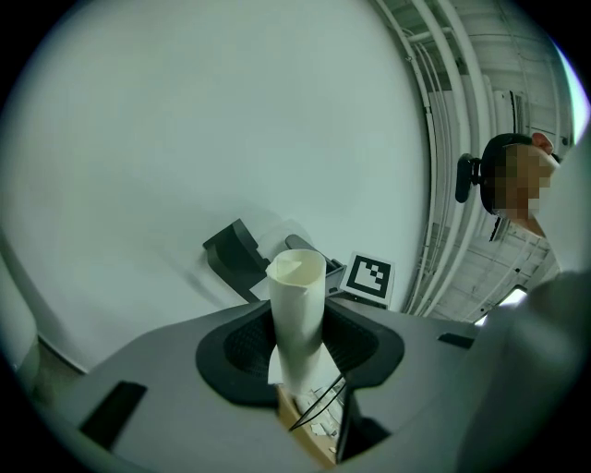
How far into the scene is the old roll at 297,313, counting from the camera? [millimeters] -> About 69 millimeters
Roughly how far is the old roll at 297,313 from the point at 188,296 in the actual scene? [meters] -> About 0.336 meters
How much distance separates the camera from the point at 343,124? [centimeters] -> About 34.0 centimeters
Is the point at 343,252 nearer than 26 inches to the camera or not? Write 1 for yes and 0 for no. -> 1
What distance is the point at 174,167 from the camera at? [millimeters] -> About 188 millimeters
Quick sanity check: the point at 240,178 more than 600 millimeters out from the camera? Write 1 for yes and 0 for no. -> 0
